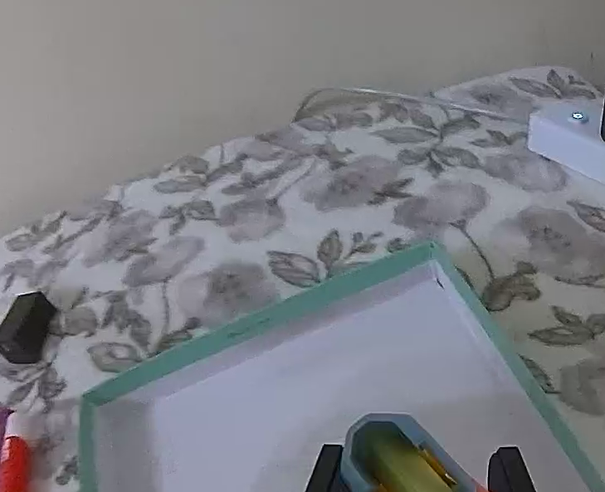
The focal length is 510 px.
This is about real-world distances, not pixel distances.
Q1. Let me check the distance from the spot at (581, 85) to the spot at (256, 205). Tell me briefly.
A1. Looks like 33.6 centimeters.

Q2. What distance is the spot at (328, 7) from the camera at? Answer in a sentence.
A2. That's 47.5 centimeters.

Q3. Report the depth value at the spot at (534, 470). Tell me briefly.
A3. 20.3 centimeters or so.

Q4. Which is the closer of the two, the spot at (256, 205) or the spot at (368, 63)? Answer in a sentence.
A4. That's the spot at (256, 205).

